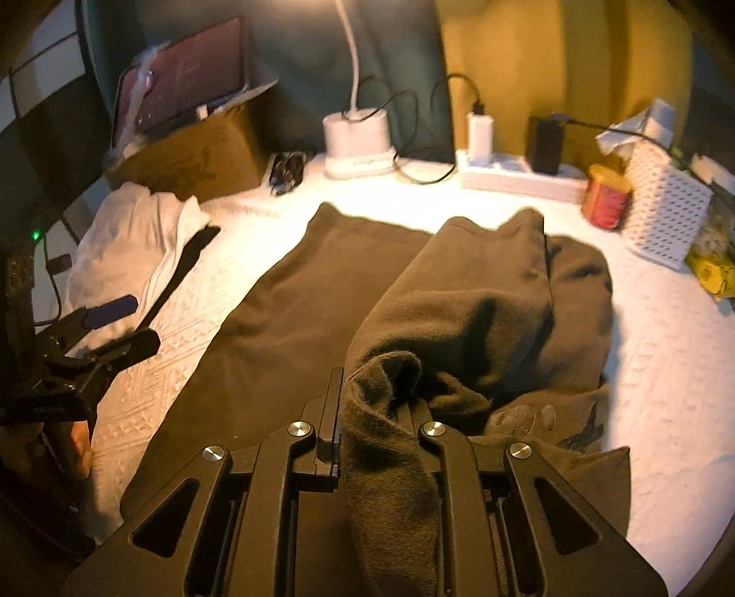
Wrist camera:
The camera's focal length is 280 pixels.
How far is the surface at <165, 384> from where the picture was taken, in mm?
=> Estimated at 186 millimetres.
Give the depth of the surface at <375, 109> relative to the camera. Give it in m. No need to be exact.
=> Close to 0.34 metres.
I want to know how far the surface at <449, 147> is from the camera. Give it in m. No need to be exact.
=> 0.34 metres from the camera.
